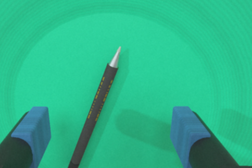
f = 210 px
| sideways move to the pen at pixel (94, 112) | Left 1cm |
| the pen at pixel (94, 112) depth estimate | 14cm |
